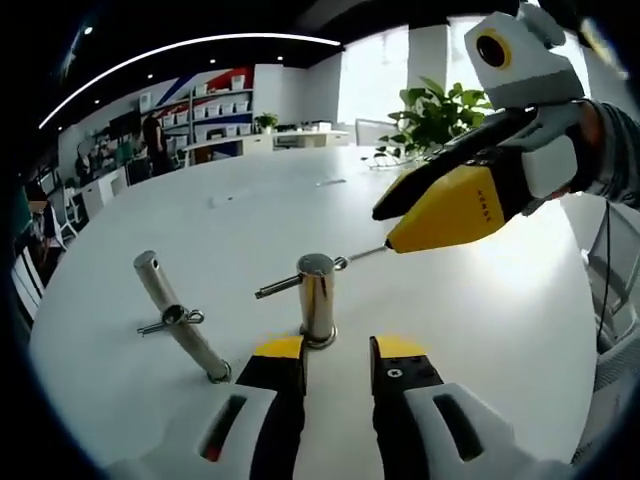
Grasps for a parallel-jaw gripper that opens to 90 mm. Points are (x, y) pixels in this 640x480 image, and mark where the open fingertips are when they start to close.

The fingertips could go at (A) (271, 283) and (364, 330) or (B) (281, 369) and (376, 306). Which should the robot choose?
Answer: A

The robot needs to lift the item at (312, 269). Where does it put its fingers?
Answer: [[252, 320], [356, 296]]

